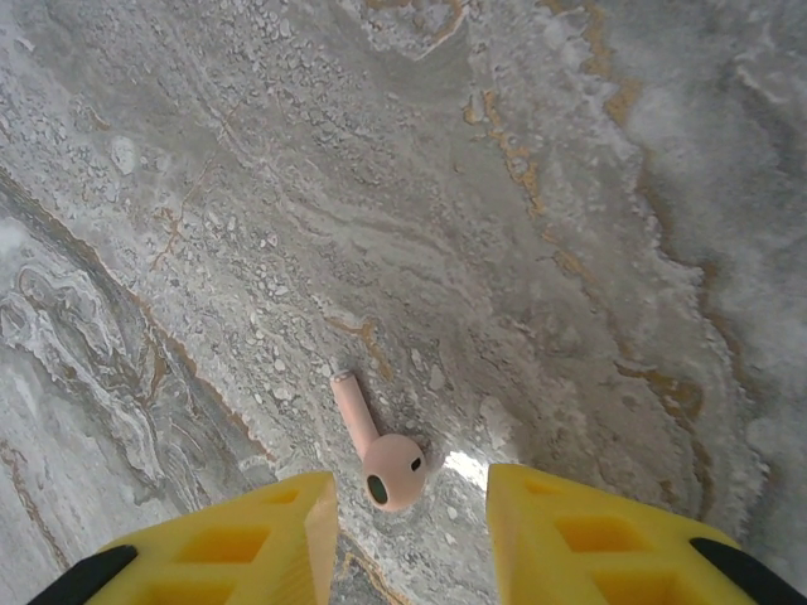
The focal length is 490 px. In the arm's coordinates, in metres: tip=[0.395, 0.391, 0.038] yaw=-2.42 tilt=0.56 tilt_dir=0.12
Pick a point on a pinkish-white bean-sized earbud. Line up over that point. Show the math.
Pinkish-white bean-sized earbud: pixel (394, 460)
Spot straight below the gripper: (447, 451)
Gap right in the image: about -0.008 m
Gap up in the image: about 0.002 m
Image right, in the arm's axes = (cos(yaw), sin(yaw)) = (cos(-2.42), sin(-2.42)) = (-0.751, -0.661)
Image up, in the arm's axes = (-sin(yaw), cos(yaw)) = (0.661, -0.751)
Move = gap right * image right + gap up * image up = -0.008 * (-0.751, -0.661) + 0.002 * (0.661, -0.751) = (0.007, 0.004) m
Target = tip + move = (0.395, 0.391) + (0.007, 0.004) = (0.402, 0.395) m
Length of the move = sqrt(0.007^2 + 0.004^2) = 0.008 m
Lined up already (within 0.02 m)? 0.008 < 0.02, so yes
